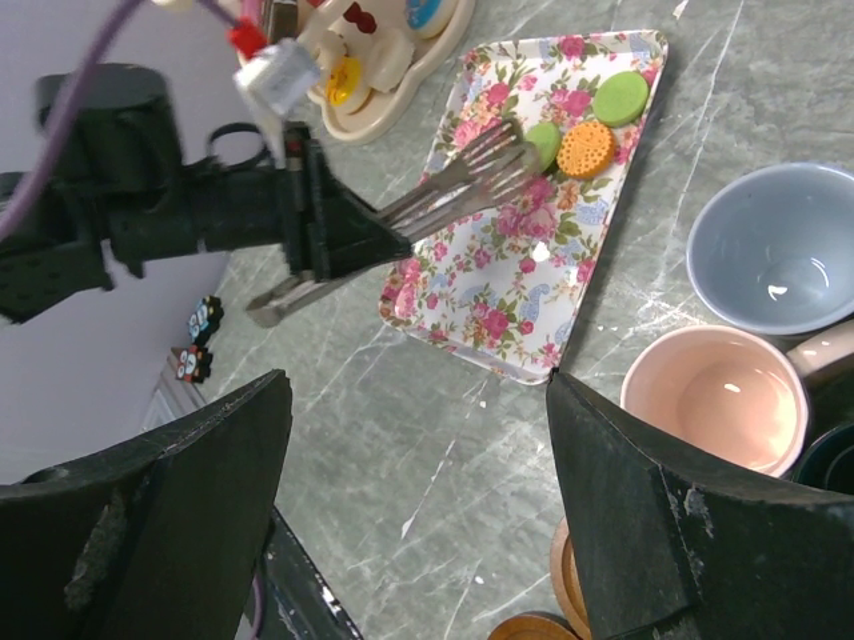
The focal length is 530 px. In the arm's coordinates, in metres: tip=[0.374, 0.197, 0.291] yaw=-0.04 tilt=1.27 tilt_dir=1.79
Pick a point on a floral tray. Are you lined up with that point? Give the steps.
Floral tray: at (490, 290)
Going straight down, the gripper lands at: (687, 437)
Offset right in the picture ≈ -0.148 m
Offset up in the picture ≈ 0.136 m
Picture right, in the arm's axes = (cos(yaw), sin(yaw)) = (cos(-0.04), sin(-0.04)) = (0.999, -0.040)
Picture up, in the arm's axes = (-sin(yaw), cos(yaw)) = (0.040, 0.999)
Move = offset right × picture right + offset up × picture up = -0.148 × (0.999, -0.040) + 0.136 × (0.040, 0.999) = (-0.142, 0.142) m
New position = tip + move = (0.374, 0.197) + (-0.142, 0.142) = (0.232, 0.339) m
Distance to move = √((-0.142)² + 0.142²) = 0.201 m
Lined up (within 0.02 m)? 0.201 ≥ 0.02, so no
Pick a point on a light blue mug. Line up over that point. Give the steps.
Light blue mug: at (771, 239)
Going straight down, the gripper lands at: (687, 437)
Offset right in the picture ≈ 0.074 m
Offset up in the picture ≈ 0.104 m
Picture right, in the arm's axes = (cos(yaw), sin(yaw)) = (cos(-0.04), sin(-0.04)) = (0.999, -0.040)
Picture up, in the arm's axes = (-sin(yaw), cos(yaw)) = (0.040, 0.999)
Move = offset right × picture right + offset up × picture up = 0.074 × (0.999, -0.040) + 0.104 × (0.040, 0.999) = (0.078, 0.101) m
New position = tip + move = (0.374, 0.197) + (0.078, 0.101) = (0.452, 0.298) m
Distance to move = √(0.078² + 0.101²) = 0.128 m
Already lined up (within 0.02 m)? 0.128 ≥ 0.02, so no
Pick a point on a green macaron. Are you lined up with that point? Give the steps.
Green macaron: at (621, 99)
Going straight down, the gripper lands at: (687, 437)
Offset right in the picture ≈ -0.010 m
Offset up in the picture ≈ 0.264 m
Picture right, in the arm's axes = (cos(yaw), sin(yaw)) = (cos(-0.04), sin(-0.04)) = (0.999, -0.040)
Picture up, in the arm's axes = (-sin(yaw), cos(yaw)) = (0.040, 0.999)
Move = offset right × picture right + offset up × picture up = -0.010 × (0.999, -0.040) + 0.264 × (0.040, 0.999) = (0.001, 0.264) m
New position = tip + move = (0.374, 0.197) + (0.001, 0.264) = (0.375, 0.461) m
Distance to move = √(0.001² + 0.264²) = 0.264 m
Lined up (within 0.02 m)? 0.264 ≥ 0.02, so no
